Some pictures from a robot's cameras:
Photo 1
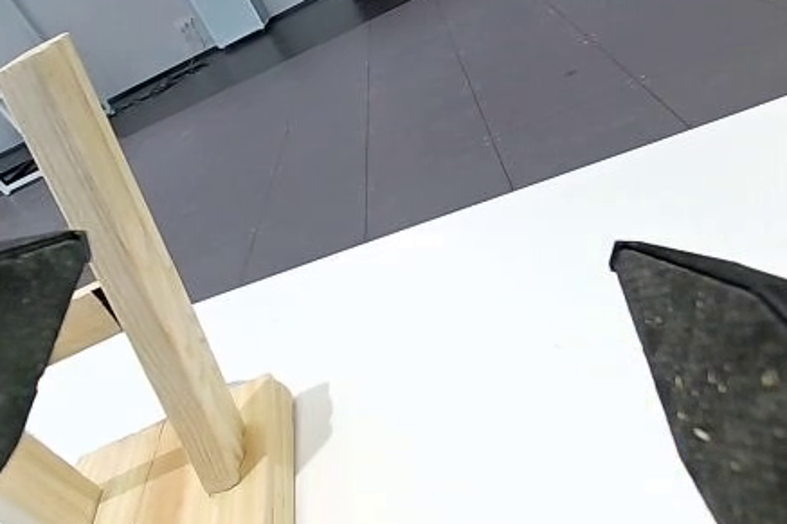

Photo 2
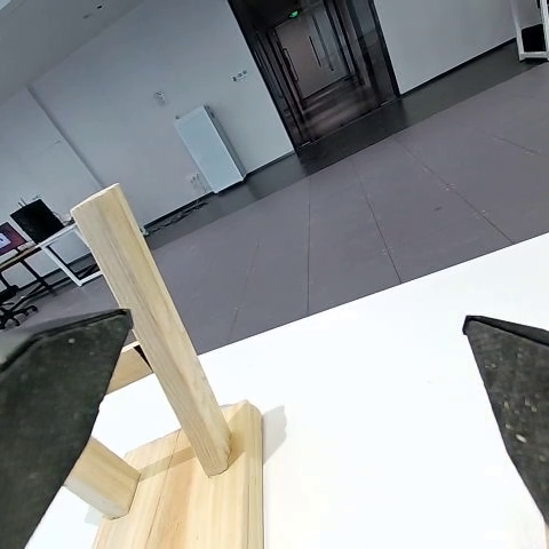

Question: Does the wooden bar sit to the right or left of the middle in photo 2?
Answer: Left.

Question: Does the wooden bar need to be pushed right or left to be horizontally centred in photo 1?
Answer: Right.

